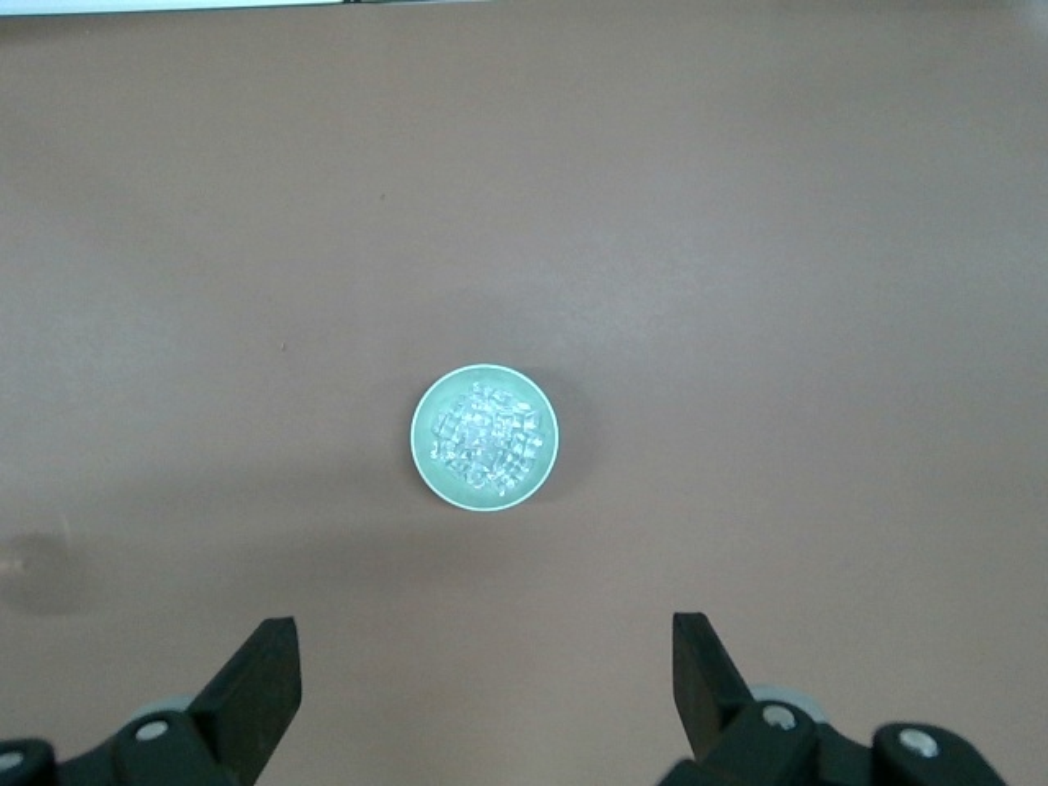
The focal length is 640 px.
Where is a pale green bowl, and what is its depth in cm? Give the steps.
Location: (449, 487)
Edge pixels: (411, 438), (557, 438)
Apparent span = 557 - 411 = 146 px
Real span ≈ 13.5 cm
Depth = focal length · real span / apparent span = 640 · 13.5 / 146 = 59.2 cm
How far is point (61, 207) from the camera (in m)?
0.61
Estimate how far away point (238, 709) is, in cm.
11.7
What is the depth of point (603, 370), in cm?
62.9
